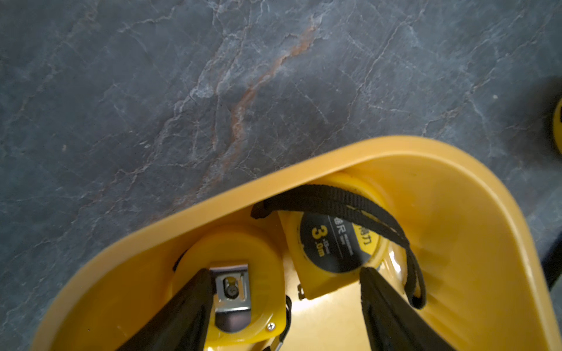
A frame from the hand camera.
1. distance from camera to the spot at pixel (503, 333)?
8.5 centimeters.
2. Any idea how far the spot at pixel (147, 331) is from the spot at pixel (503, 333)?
14.1 centimeters.
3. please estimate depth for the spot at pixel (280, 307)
10.1 centimeters.
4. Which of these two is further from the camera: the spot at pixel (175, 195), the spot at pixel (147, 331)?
The spot at pixel (175, 195).
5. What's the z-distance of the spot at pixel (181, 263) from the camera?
9.7 centimeters.
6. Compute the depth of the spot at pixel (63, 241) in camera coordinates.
11.3 centimeters.
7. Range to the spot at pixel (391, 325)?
6.9 centimeters.
